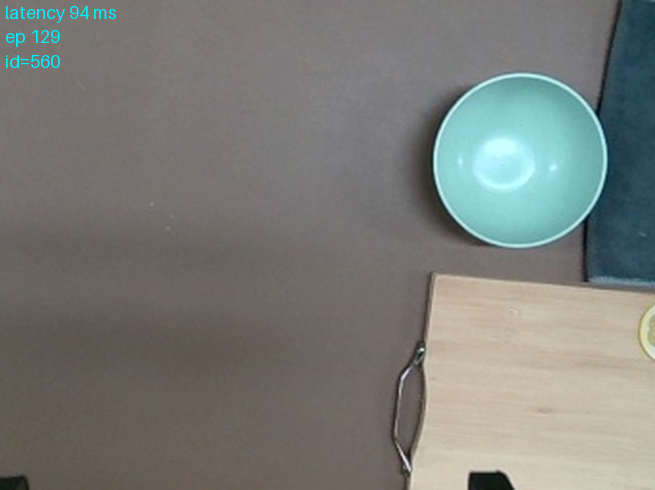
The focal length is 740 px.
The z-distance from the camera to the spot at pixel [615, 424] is 63.8 centimeters.
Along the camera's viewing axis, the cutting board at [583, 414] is 63.6 centimeters out.
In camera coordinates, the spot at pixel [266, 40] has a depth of 60.2 centimeters.
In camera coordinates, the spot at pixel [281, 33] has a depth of 60.2 centimeters.
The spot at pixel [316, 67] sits 60.6 centimeters from the camera.
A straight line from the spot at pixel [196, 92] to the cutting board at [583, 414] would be 42.4 centimeters long.
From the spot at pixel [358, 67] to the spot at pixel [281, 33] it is 6.9 centimeters.
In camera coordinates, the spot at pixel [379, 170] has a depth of 61.8 centimeters.
